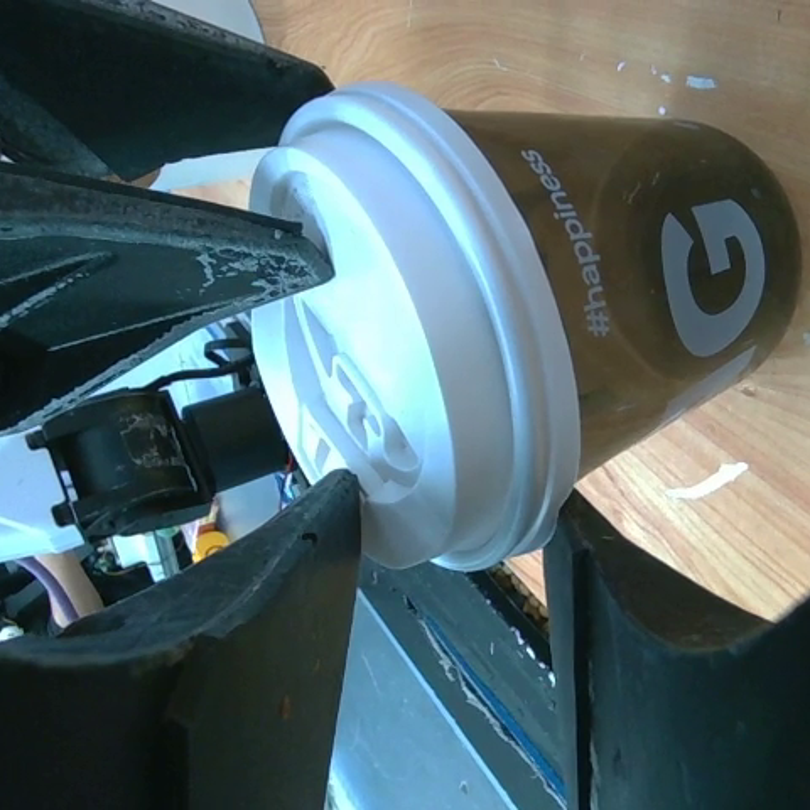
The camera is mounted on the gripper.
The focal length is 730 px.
fingertips—the white lid distance?

about 0.05 meters

